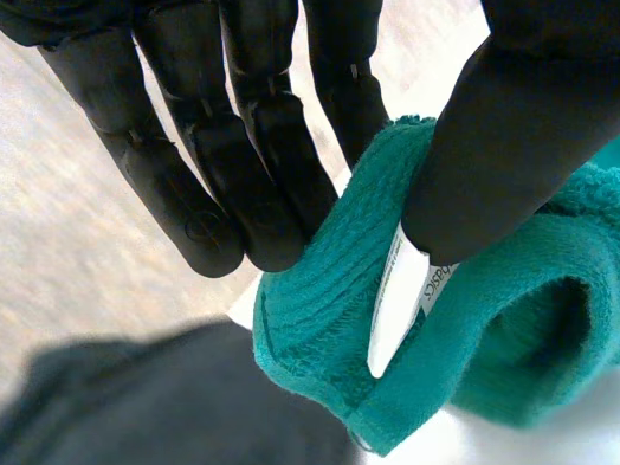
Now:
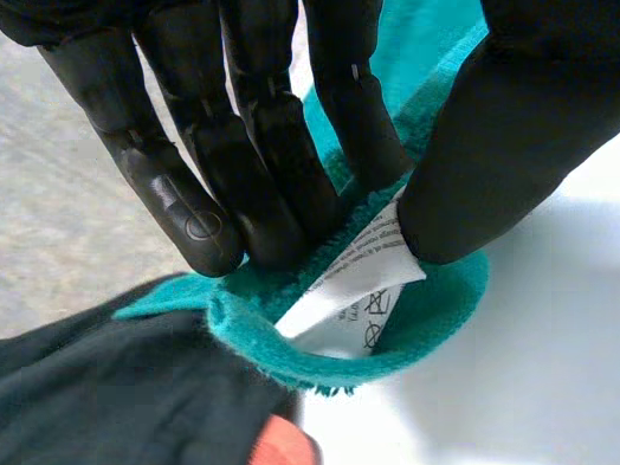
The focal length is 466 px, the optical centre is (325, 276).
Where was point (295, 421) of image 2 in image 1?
out of view
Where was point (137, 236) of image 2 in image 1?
hidden
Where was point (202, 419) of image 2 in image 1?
out of view
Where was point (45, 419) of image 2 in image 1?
[127, 431]
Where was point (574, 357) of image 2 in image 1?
out of view
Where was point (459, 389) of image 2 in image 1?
out of view
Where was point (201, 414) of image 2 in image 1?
out of view
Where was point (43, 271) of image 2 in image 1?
[110, 269]
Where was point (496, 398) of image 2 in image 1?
out of view
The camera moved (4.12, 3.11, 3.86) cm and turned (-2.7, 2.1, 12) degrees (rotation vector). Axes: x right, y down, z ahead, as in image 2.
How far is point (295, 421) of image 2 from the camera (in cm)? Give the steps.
Same point in image 1: out of view, so can't triangulate
Depth ~ 21.3 cm
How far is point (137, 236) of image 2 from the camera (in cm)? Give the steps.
Same point in image 1: hidden, so can't triangulate
Depth ~ 63.3 cm
